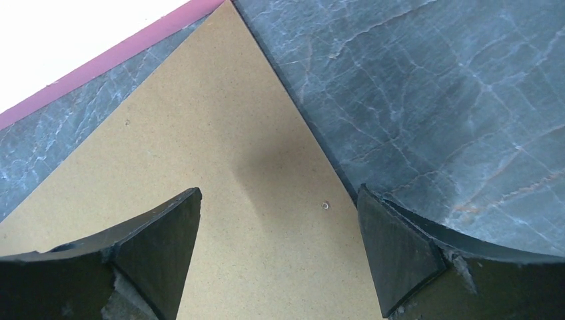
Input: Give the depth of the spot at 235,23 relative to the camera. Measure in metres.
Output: Depth: 0.164 m.
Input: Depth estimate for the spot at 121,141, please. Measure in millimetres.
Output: Around 209 mm.
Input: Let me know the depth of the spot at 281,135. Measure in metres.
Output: About 0.164 m from the camera.
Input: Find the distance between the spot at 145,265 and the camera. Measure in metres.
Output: 0.088 m or so.
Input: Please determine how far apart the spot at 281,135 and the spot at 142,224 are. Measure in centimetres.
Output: It comes to 9.1 cm.
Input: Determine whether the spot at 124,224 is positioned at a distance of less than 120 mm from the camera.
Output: yes
